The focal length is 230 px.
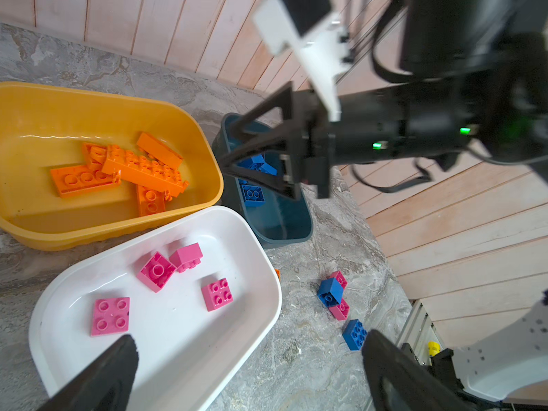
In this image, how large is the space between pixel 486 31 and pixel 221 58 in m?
0.536

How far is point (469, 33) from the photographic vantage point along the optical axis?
153 millimetres

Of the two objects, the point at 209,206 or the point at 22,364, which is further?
the point at 209,206

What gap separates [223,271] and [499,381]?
1.499 ft

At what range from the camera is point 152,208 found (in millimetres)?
290

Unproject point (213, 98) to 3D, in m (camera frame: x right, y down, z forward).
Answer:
(-0.141, -0.227, 0.520)

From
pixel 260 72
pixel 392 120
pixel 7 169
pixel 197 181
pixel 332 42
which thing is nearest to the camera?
pixel 332 42

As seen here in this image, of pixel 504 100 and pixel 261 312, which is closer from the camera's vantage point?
pixel 504 100

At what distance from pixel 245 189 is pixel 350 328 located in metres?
0.331

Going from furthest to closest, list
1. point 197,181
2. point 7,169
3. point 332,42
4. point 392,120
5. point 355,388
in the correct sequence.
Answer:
point 355,388 > point 197,181 > point 7,169 > point 392,120 > point 332,42

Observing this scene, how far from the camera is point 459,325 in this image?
0.734 m

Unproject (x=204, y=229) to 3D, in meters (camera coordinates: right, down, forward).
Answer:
(-0.105, 0.033, 0.332)

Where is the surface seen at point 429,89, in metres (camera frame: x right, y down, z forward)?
(0.114, -0.080, 0.189)

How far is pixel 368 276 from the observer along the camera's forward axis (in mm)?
638

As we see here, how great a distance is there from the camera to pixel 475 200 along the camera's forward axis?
2.216ft

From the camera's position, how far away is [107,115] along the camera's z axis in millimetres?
286

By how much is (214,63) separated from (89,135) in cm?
37.3

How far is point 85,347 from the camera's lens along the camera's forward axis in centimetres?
20.5

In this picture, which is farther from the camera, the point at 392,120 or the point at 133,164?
the point at 133,164

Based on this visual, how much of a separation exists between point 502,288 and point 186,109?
0.886 meters

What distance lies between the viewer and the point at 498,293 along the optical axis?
67.6 centimetres

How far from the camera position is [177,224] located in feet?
0.850

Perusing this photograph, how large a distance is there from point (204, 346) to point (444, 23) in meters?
0.351
